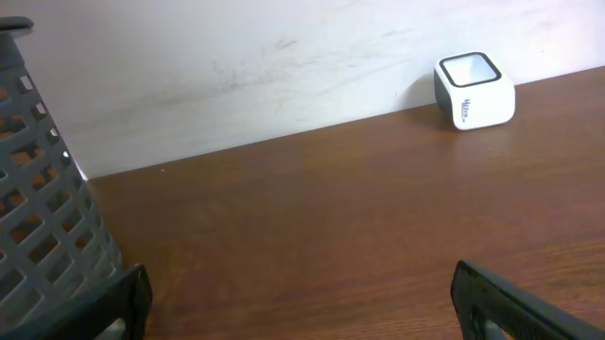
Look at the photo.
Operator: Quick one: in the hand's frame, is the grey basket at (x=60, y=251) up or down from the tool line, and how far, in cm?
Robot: 10.5 cm down.
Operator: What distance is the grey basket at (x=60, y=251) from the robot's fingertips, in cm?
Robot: Roughly 26.8 cm.
